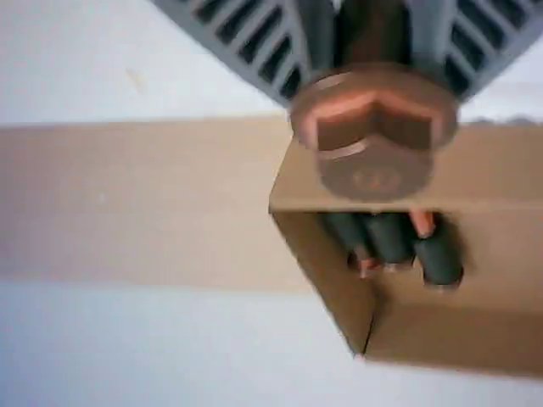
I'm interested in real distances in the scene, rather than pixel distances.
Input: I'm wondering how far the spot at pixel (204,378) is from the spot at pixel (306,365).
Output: approx. 11.6 centimeters
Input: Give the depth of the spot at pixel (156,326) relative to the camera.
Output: approx. 40.9 centimeters
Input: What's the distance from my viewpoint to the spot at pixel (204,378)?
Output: approx. 41.1 centimeters
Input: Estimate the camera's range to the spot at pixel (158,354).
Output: approx. 41.8 centimeters
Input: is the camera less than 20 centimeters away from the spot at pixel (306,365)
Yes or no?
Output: no
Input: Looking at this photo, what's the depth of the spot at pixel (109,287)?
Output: approx. 41.0 centimeters
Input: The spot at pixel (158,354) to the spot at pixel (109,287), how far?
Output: approx. 8.9 centimeters
